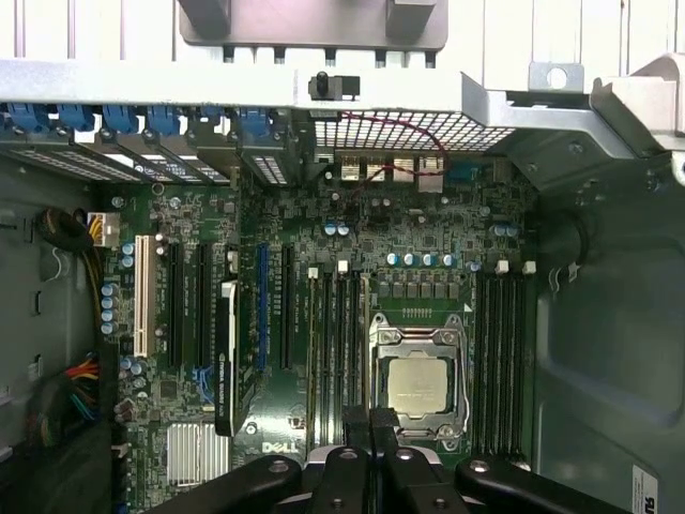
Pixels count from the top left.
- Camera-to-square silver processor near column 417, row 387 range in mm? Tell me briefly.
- About 309 mm.
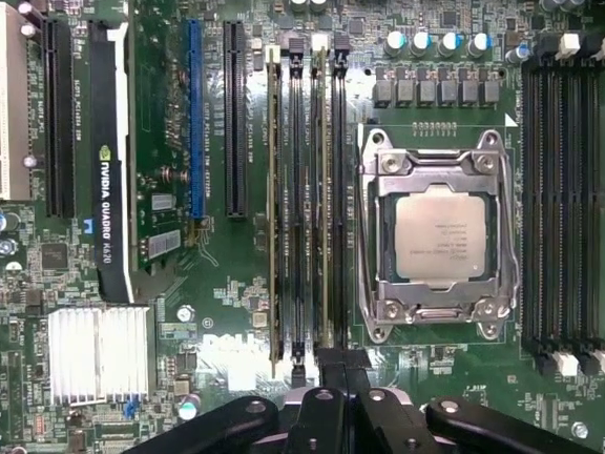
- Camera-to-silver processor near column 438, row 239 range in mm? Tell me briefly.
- About 196 mm.
